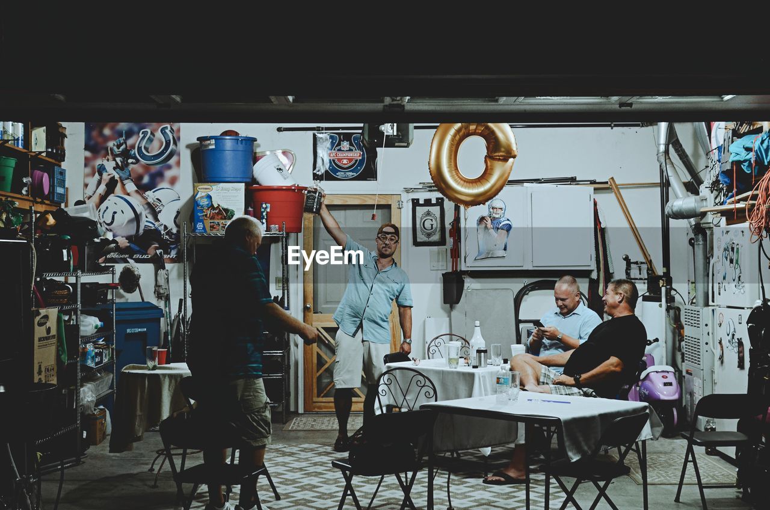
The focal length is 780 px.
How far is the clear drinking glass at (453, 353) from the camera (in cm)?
574.2
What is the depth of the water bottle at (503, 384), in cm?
429.7
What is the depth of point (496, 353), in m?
5.660
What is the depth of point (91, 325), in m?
6.426
